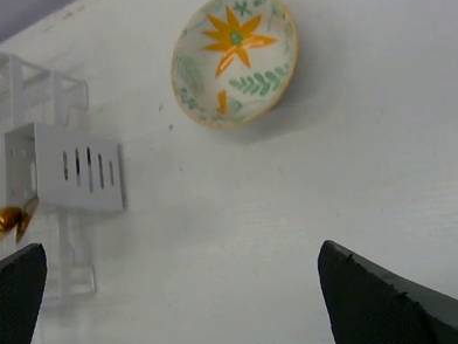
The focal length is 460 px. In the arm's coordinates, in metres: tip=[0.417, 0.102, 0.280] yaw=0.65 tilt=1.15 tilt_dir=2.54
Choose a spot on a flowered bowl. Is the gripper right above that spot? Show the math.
Flowered bowl: pixel (236, 48)
Spot straight below the gripper: (377, 258)
Error right in the image ≈ -0.109 m
Error up in the image ≈ 0.197 m
Image right, in the arm's axes = (cos(yaw), sin(yaw)) = (cos(0.65), sin(0.65)) = (0.796, 0.605)
Image up, in the arm's axes = (-sin(yaw), cos(yaw)) = (-0.605, 0.796)
Move = error right · image right + error up · image up = -0.109 · (0.796, 0.605) + 0.197 · (-0.605, 0.796) = (-0.206, 0.091) m
Target = tip + move = (0.417, 0.102) + (-0.206, 0.091) = (0.211, 0.193) m
Length of the move = √((-0.206)² + 0.091²) = 0.225 m
Lined up (within 0.02 m)? 0.225 ≥ 0.02, so no
